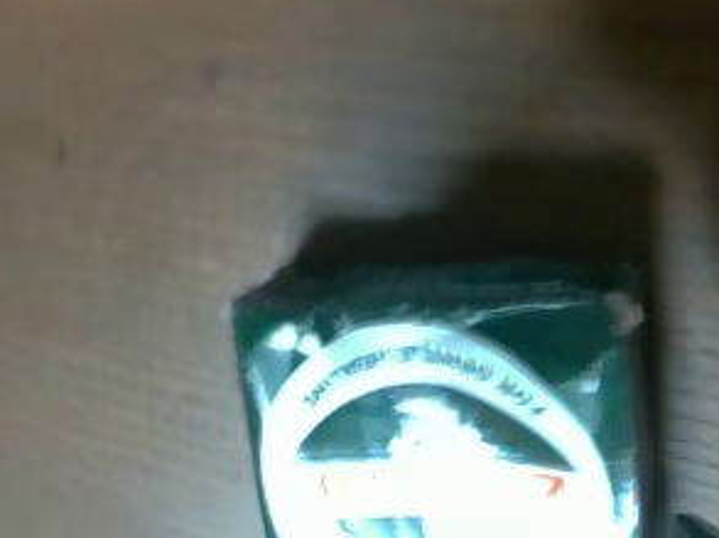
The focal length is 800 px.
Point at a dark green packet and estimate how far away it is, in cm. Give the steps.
Location: (447, 399)
Endpoints: (259, 476), (637, 467)
Size in the image = sqrt((637 - 259)^2 + (476 - 467)^2) = 378 px
True size ≈ 5.9 cm
Distance from the camera = focal length * true size / size in the image = 800 * 5.9 / 378 = 12.5 cm
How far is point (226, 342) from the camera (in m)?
0.16
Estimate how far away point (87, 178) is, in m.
0.16
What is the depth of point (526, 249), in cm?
13.2
